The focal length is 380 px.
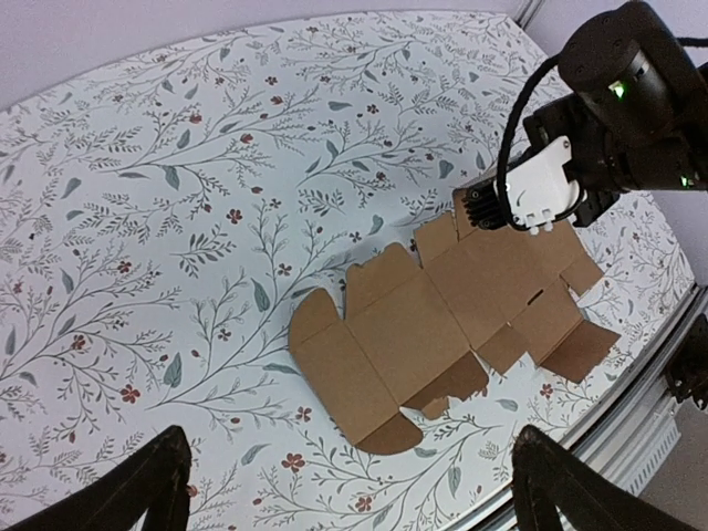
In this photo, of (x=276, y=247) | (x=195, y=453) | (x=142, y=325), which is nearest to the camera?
(x=195, y=453)

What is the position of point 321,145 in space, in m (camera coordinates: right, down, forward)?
(-0.035, -0.137, 0.435)

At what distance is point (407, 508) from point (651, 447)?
37.7 centimetres

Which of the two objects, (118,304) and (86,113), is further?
(86,113)

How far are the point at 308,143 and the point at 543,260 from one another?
1.050 ft

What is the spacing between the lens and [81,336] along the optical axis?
0.985ft

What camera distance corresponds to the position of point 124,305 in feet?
1.057

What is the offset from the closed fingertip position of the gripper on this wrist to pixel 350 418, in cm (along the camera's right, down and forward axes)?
(-0.1, 9.2, 23.0)

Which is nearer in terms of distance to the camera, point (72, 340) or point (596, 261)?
point (72, 340)

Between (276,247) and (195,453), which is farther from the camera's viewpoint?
(276,247)

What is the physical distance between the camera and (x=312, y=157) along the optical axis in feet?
1.398

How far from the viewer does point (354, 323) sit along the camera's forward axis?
353mm

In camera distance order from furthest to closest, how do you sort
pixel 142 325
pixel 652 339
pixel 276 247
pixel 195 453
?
pixel 652 339 → pixel 276 247 → pixel 142 325 → pixel 195 453

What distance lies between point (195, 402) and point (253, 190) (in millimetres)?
225

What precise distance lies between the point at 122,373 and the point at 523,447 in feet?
1.117

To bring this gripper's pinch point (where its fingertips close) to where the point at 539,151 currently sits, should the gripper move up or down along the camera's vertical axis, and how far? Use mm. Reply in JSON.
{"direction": "up", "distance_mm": 136}

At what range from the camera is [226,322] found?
339 mm

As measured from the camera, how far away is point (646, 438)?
0.374 meters

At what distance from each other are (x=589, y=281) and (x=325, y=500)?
0.395 meters

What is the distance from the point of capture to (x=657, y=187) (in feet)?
0.617

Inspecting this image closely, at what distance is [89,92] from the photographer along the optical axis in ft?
1.325

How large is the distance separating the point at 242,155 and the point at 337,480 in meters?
0.356

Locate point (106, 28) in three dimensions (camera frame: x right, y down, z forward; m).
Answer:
(-0.339, -0.322, 0.380)

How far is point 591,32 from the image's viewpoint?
6.17 inches

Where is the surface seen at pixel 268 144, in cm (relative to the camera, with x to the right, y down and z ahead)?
(-9.7, -13.6, 42.2)

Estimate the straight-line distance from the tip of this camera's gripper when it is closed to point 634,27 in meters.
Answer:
0.224

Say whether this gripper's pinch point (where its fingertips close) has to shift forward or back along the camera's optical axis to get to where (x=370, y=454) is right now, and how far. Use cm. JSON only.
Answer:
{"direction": "forward", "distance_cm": 21.5}
